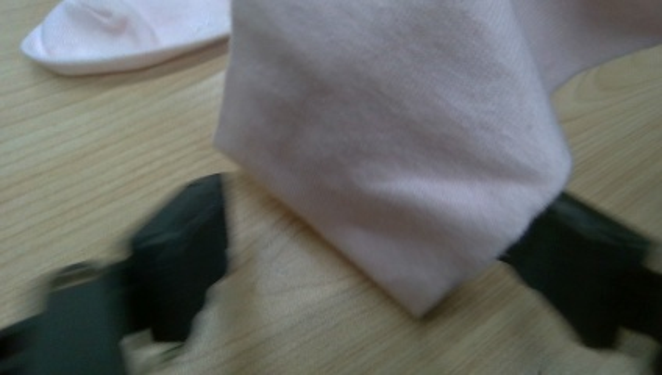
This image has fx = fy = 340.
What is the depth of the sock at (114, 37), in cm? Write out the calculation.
True size ≈ 8.2 cm
Opposite edges: (25, 37), (220, 37)
Apparent size = 220 - 25 = 195 px
Distance = focal length × true size / apparent size = 340 × 8.2 / 195 = 14.3 cm
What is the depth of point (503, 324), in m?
0.10
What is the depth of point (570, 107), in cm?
15.1
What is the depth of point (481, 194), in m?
0.08
